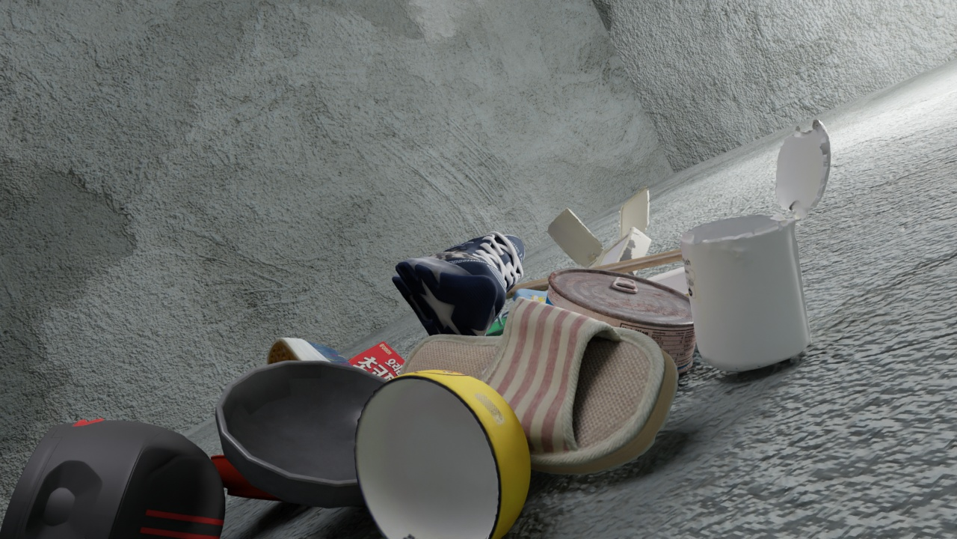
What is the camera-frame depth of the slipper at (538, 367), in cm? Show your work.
Edges: (404, 372), (677, 372)
Actual size across the line of sight ≈ 20.0 cm
Size in the image = 677 - 404 = 273 px
Focal length ≈ 690 px
Distance from the camera = focal length × actual size / size in the image = 690 × 20.0 / 273 = 50.5 cm
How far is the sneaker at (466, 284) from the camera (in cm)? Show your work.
Edges: (393, 276), (522, 276)
Actual size across the line of sight ≈ 13.0 cm
Size in the image = 522 - 393 = 129 px
Distance from the camera = focal length × actual size / size in the image = 690 × 13.0 / 129 = 69.5 cm
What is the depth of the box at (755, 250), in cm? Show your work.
Edges: (798, 126), (769, 366)
Actual size across the line of sight ≈ 17.1 cm
Size in the image = √((798 - 769)² + (366 - 126)²) = 242 px
Distance from the camera = focal length × actual size / size in the image = 690 × 17.1 / 242 = 48.8 cm
